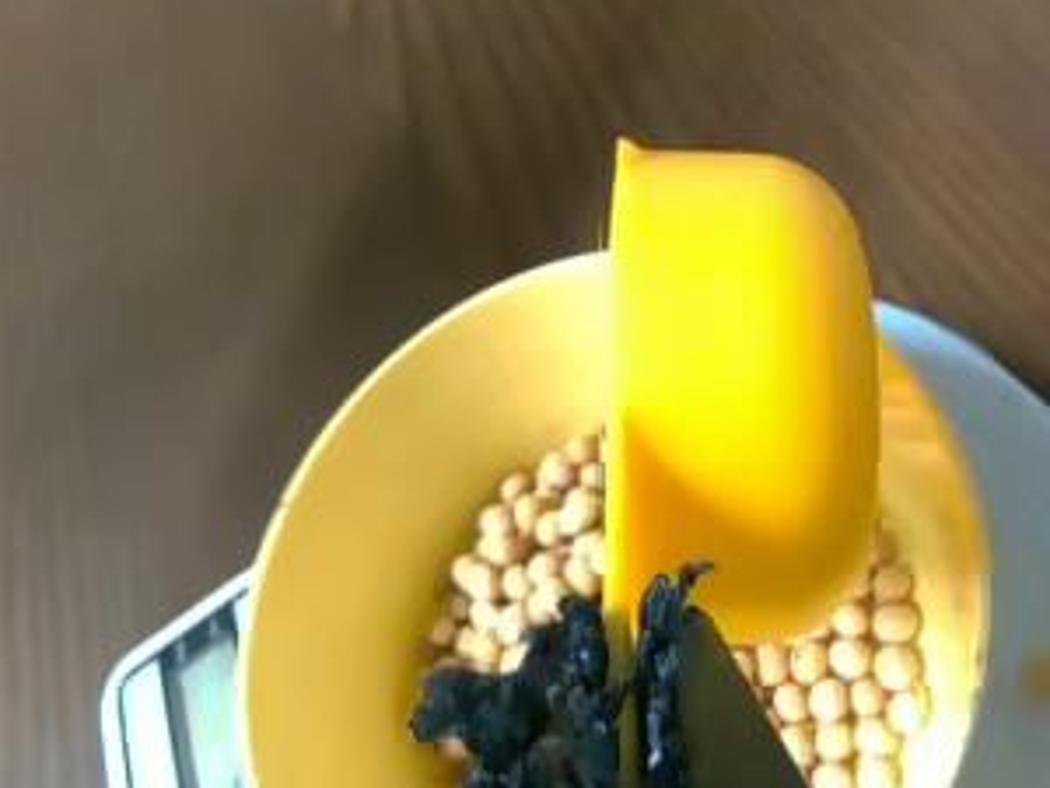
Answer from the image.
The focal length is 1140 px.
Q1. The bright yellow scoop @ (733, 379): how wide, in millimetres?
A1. About 32 mm.

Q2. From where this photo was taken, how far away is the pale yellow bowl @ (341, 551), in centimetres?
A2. About 20.3 cm.

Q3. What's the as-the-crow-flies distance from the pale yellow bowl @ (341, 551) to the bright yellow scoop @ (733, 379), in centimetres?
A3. About 10.3 cm.

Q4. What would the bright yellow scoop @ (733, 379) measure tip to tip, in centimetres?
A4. About 6.0 cm.

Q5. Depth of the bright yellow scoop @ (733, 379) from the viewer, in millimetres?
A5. About 128 mm.

